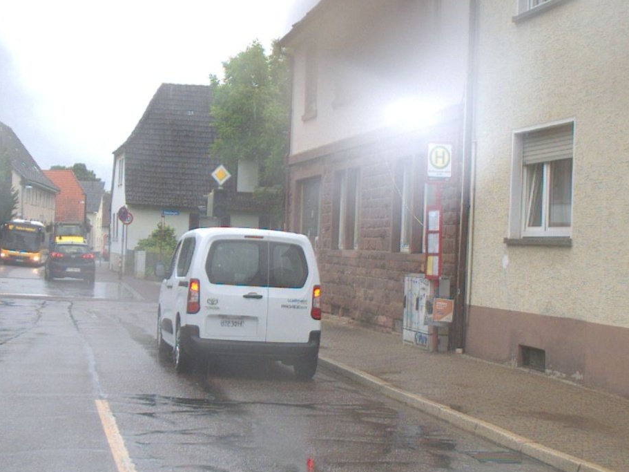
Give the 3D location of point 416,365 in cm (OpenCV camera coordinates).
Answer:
(139, 168, 1529)

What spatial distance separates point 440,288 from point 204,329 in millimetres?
4983

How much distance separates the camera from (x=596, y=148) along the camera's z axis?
13.3m

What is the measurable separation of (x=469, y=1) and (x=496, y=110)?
85.0 inches

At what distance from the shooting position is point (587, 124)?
13.4 metres

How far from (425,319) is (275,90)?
32.7 m

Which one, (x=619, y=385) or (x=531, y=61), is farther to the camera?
(x=531, y=61)

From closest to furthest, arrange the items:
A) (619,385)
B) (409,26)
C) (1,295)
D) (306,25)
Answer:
1. (619,385)
2. (409,26)
3. (306,25)
4. (1,295)

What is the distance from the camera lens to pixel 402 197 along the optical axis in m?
20.5

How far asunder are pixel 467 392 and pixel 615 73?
3.82 m

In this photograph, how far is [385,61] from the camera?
21488 mm

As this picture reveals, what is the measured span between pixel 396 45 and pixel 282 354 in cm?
876

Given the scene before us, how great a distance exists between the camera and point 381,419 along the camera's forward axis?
1068cm

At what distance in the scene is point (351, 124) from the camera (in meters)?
23.5

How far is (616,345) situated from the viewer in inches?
496

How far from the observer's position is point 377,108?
2187cm

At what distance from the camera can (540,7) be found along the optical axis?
48.6 ft

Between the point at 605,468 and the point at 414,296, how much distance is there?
10005mm

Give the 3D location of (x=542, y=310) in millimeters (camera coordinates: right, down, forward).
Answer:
(2915, 913, 14467)

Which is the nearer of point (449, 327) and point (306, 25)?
point (449, 327)

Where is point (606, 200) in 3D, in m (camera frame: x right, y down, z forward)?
(3.33, -0.39, 12.96)

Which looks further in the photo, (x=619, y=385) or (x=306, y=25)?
(x=306, y=25)

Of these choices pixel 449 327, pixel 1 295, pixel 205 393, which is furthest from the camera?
pixel 1 295
